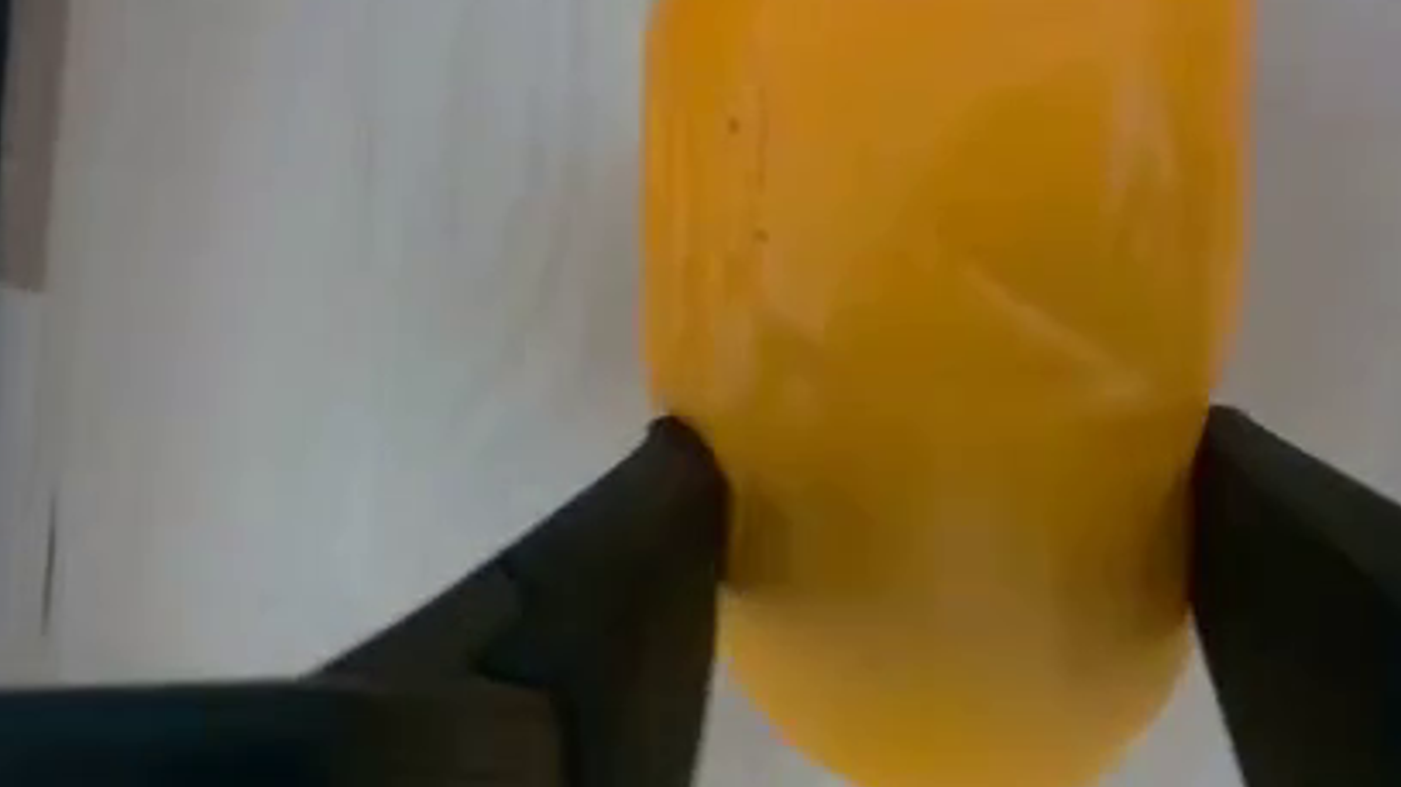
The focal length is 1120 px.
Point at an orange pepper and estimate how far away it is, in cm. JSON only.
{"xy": [949, 29], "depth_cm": 8.9}
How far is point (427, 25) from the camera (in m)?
0.139
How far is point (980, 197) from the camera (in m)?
0.091
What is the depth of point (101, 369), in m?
0.151
